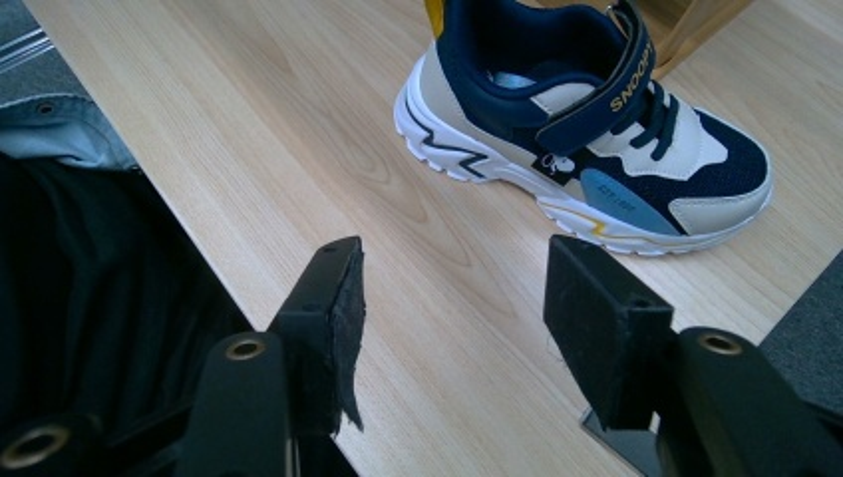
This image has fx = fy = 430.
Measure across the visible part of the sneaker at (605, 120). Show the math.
Actual size ~ 19.3 cm
Endpoints: (436, 41), (767, 196)
Size in the image = sqrt((767 - 436)**2 + (196 - 41)**2) = 365 px
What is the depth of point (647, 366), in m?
0.071
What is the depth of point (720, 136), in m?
0.235
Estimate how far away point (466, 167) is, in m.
0.270
